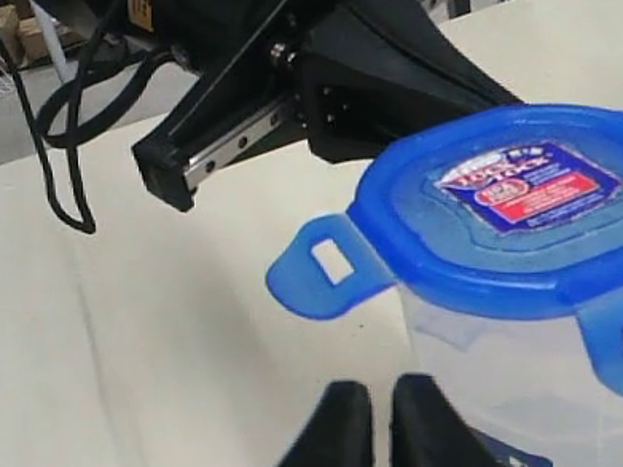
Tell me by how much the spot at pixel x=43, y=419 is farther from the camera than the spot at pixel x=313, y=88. Something like 0.172 metres.
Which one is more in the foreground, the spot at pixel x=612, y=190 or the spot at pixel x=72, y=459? Looks like the spot at pixel x=612, y=190.
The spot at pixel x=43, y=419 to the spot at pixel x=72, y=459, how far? About 0.040 metres.
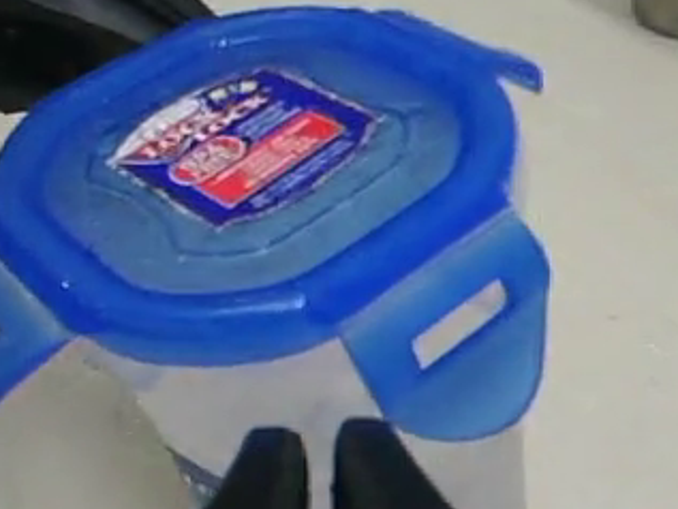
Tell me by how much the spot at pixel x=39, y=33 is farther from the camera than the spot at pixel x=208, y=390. Something like 0.080 metres.
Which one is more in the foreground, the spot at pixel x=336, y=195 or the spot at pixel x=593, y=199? Looks like the spot at pixel x=336, y=195.
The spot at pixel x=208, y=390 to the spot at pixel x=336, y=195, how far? About 0.039 metres.
